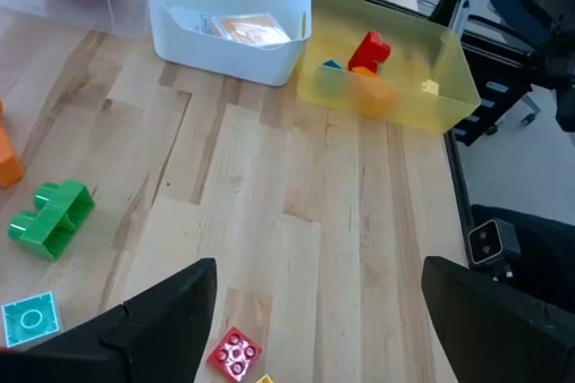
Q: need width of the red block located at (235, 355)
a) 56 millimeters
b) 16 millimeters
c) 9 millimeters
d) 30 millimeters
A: d
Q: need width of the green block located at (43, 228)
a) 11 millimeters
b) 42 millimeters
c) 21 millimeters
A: b
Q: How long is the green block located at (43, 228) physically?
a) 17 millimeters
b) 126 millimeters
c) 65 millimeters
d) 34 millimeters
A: c
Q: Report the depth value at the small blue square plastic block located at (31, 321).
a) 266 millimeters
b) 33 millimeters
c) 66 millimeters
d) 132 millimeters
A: a
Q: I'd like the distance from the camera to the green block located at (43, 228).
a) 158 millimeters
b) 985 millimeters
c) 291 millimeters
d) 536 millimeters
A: c
